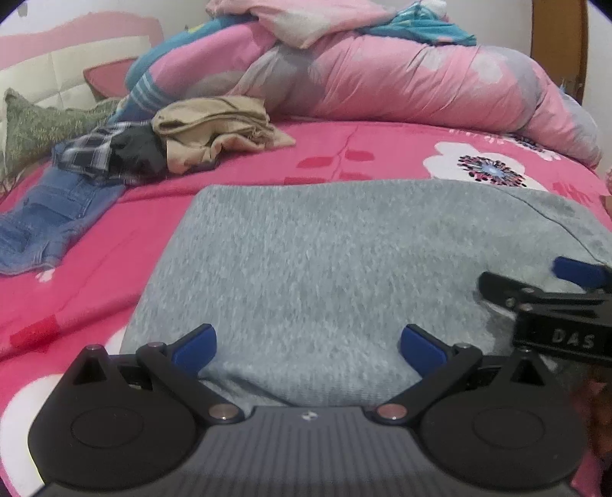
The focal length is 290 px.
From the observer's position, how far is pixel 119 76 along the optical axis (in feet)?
2.692

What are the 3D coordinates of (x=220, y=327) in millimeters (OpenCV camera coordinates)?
(-49, 38, 150)

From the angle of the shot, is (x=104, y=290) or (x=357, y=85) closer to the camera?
(x=104, y=290)

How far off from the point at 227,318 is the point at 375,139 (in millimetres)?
417

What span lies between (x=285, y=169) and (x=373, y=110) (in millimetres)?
289

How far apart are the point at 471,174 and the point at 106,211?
512 mm

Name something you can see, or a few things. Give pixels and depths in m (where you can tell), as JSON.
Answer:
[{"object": "plaid cloth", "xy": [91, 152], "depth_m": 0.308}, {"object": "grey knitted garment", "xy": [325, 275], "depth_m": 0.180}, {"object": "green cushion", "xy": [34, 126]}, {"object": "thick pink quilt", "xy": [402, 80], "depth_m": 0.463}, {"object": "beige garment", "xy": [214, 129], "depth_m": 0.387}]

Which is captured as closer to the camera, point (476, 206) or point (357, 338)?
point (357, 338)

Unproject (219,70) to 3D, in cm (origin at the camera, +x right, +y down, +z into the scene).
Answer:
(-18.3, -39.1, 47.4)

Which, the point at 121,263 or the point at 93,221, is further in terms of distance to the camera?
the point at 93,221

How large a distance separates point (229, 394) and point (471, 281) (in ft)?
0.527

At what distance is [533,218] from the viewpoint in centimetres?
22.3

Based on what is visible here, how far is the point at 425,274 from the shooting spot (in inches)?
6.91

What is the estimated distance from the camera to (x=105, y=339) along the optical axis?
0.495 ft

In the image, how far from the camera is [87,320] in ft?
0.509

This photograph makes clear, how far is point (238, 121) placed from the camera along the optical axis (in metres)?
0.395

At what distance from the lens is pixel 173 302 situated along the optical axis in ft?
0.509

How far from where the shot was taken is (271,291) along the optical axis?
0.562 ft
